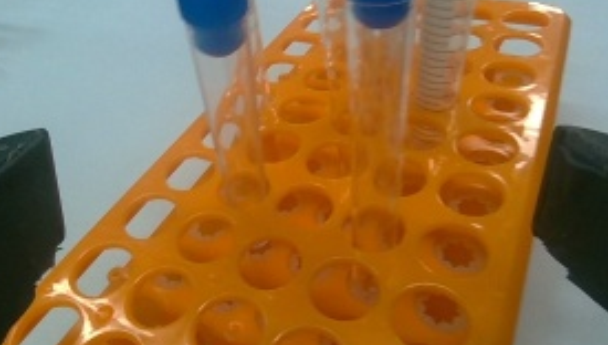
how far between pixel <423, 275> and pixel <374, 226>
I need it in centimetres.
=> 1.8
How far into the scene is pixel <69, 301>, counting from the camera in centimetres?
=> 13.1
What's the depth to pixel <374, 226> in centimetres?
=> 13.6
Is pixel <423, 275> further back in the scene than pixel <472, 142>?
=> no
